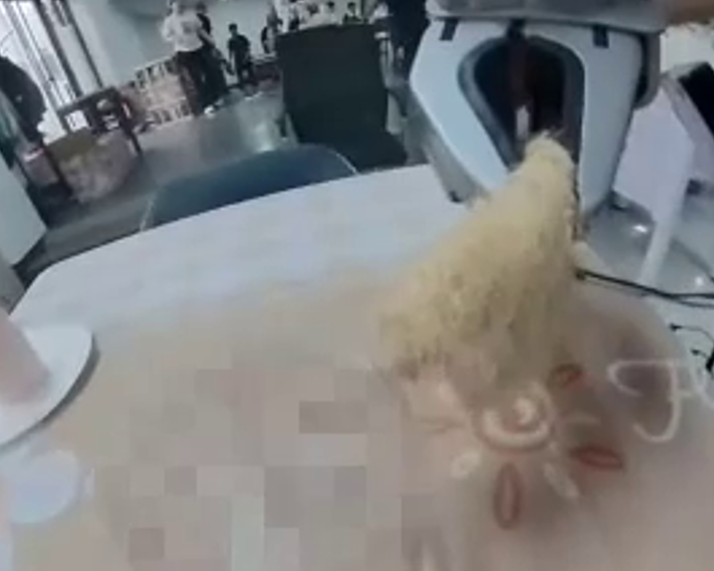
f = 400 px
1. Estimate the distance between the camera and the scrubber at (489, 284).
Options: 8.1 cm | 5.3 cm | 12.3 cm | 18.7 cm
12.3 cm
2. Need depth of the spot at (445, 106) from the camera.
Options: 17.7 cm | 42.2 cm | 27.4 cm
17.7 cm
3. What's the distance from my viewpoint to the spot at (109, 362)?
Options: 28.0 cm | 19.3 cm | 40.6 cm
28.0 cm
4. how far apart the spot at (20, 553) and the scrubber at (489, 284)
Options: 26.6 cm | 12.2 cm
26.6 cm
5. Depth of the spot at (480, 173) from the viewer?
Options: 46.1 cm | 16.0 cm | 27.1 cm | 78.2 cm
16.0 cm
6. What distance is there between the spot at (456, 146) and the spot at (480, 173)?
1.7 cm
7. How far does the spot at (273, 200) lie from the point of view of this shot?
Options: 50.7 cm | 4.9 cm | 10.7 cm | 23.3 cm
50.7 cm
